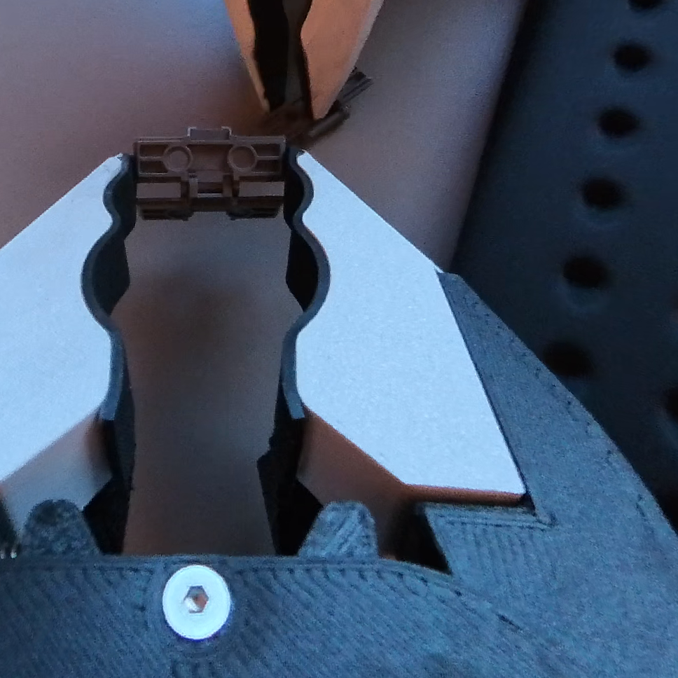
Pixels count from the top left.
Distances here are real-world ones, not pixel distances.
The straight-line distance between the spot at pixel (485, 589) and the spot at pixel (68, 367) is 5 cm.
Of the spot at pixel (499, 95) and the spot at pixel (122, 434), the one with the larger depth is the spot at pixel (499, 95).
The distance from the spot at pixel (486, 337) to the spot at pixel (502, 134) is 9 cm.
The camera's distance to the spot at pixel (674, 12) is greater than its distance to the spot at pixel (486, 337) by 7 cm.
Measured from the camera, the spot at pixel (485, 589) is 7 cm away.
Of the spot at pixel (502, 134) and the spot at pixel (68, 367), nearest the camera position is the spot at pixel (68, 367).
